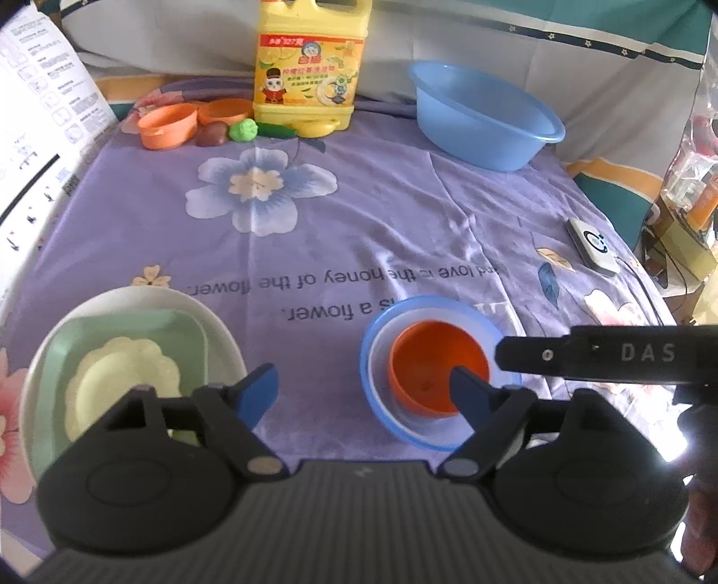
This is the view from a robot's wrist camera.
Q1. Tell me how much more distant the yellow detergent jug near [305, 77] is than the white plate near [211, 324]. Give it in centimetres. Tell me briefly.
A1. Looks like 17.7 centimetres.

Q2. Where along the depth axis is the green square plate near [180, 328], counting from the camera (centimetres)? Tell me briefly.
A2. About 20.6 centimetres.

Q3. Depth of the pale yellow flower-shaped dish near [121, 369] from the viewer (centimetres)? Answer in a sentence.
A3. I'd say 18.1 centimetres.

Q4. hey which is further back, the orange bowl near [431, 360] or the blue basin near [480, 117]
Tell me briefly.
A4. the blue basin

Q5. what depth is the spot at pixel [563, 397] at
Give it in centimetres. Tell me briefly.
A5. Close to 23.4 centimetres.

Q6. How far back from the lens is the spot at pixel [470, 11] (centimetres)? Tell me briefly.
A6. Approximately 41.3 centimetres.

